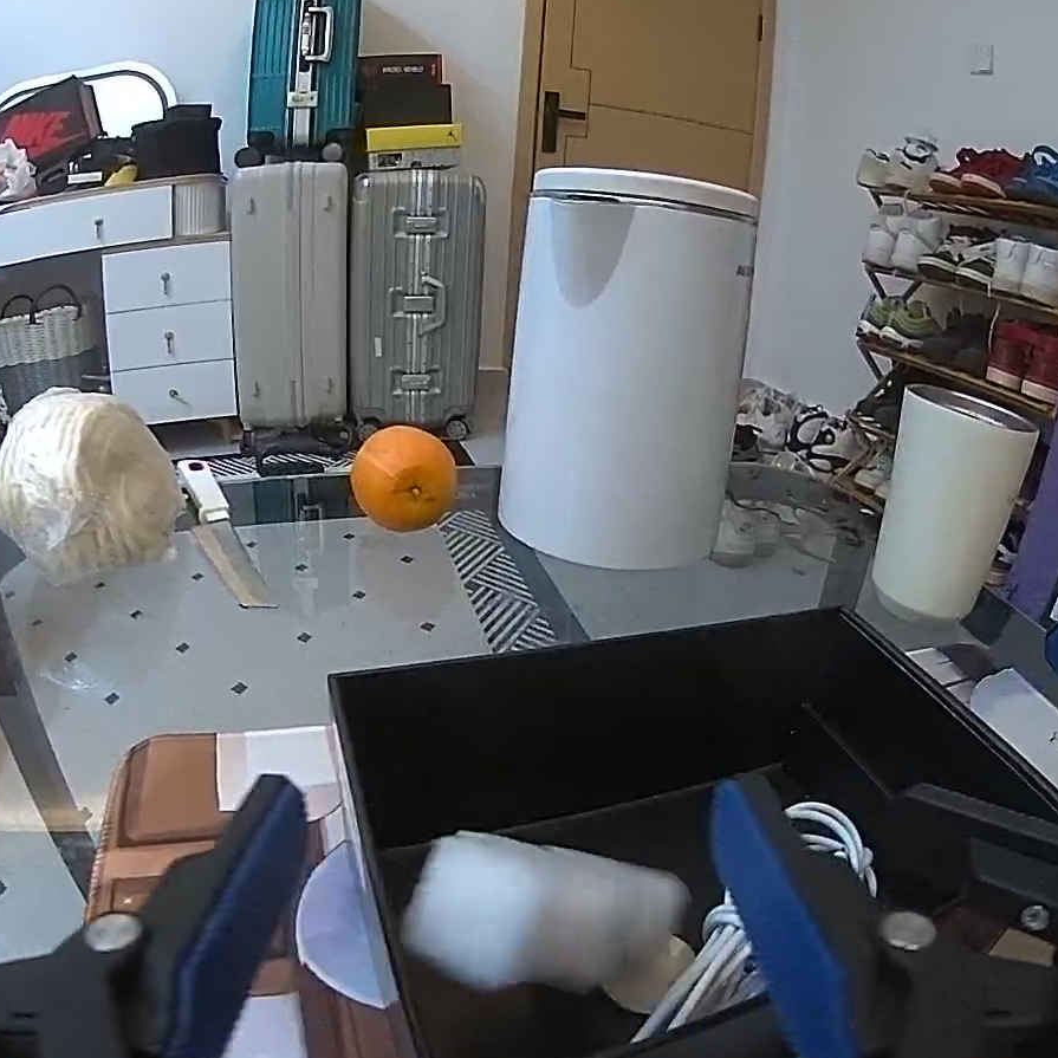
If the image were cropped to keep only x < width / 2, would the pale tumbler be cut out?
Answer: Yes.
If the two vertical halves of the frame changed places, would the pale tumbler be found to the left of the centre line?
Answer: Yes.
